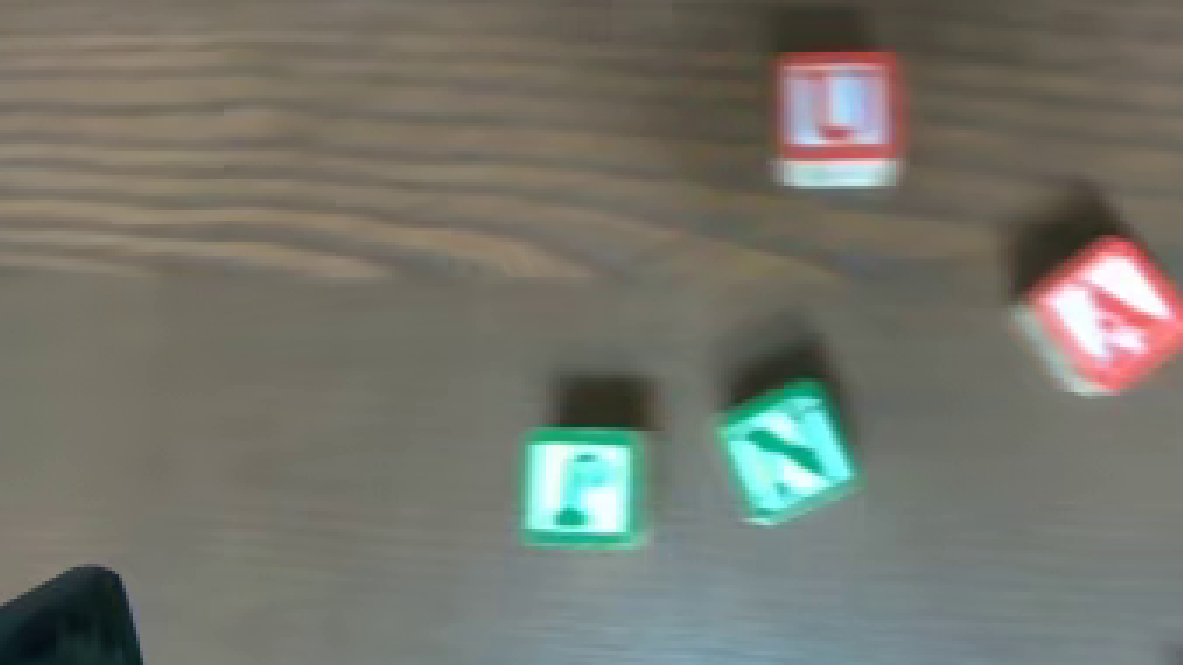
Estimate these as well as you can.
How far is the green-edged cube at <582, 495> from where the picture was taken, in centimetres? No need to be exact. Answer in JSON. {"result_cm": 30}
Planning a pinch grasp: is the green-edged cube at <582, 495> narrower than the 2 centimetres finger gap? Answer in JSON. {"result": false}
